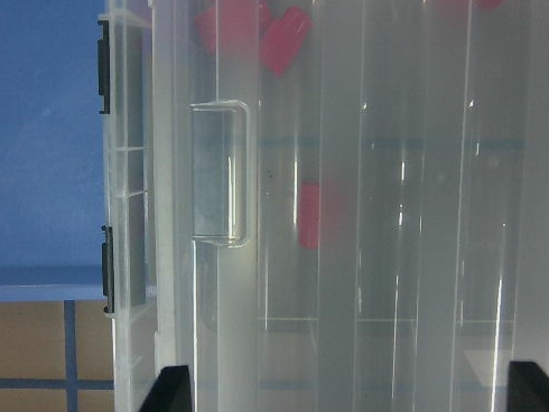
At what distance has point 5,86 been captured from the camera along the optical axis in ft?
1.550

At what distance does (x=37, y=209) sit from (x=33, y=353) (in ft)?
0.455

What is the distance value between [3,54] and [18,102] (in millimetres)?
43

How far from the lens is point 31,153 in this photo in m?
0.481

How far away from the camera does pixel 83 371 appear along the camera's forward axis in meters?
0.513

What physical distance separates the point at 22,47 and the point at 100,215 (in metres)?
0.162

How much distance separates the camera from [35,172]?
48.3cm

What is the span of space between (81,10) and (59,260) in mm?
226

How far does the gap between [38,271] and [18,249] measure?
0.092 feet

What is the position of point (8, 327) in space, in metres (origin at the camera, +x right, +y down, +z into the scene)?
(-0.250, 0.114, 0.508)

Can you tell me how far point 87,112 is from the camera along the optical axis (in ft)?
1.552

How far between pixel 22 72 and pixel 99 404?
319 millimetres

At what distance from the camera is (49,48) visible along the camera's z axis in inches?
18.34

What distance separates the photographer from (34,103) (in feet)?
1.554

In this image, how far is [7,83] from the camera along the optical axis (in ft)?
1.548

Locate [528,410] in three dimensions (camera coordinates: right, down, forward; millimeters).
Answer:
(64, 52, 129)

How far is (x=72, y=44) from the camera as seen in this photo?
0.464m

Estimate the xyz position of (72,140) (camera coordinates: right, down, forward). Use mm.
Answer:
(-181, -59, 477)
